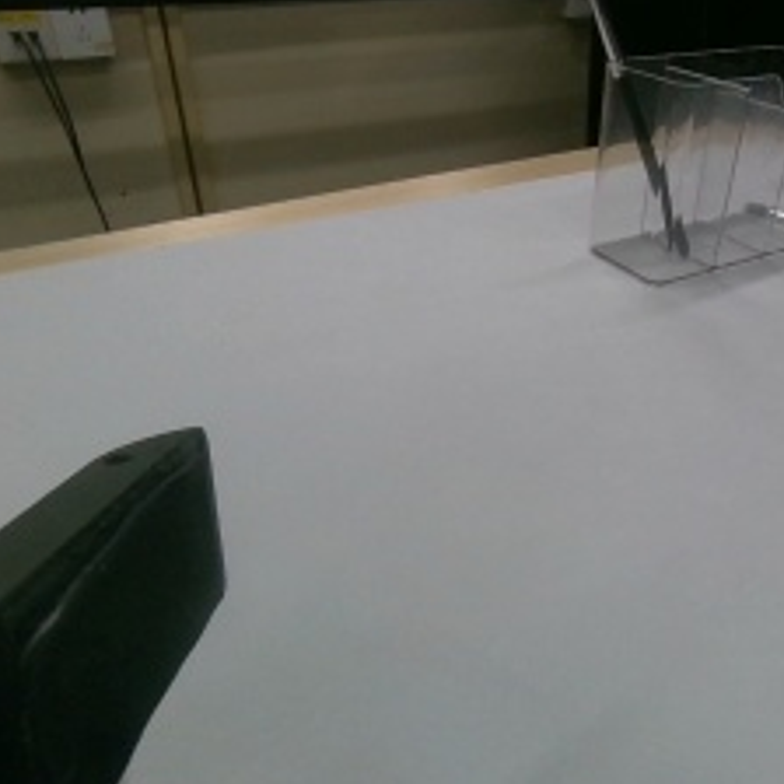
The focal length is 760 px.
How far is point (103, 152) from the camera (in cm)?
132.5
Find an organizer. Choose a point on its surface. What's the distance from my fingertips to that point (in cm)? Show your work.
Where the fingertips would meet: pixel (567, 450), depth ≈ 11.2 cm
Organizer: pixel (722, 131), depth ≈ 35.6 cm
Forward = object depth - fingertip depth = 35.6 - 11.2 = 24.4 cm
Right of the fingertips ≈ 9.7 cm
Down from the fingertips ≈ -13.6 cm
Straight-line distance = √(forward² + right² + down²) = √(24.4² + 9.7² + (-13.6)²) = 29.6 cm
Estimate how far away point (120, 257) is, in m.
0.399
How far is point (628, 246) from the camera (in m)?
0.399
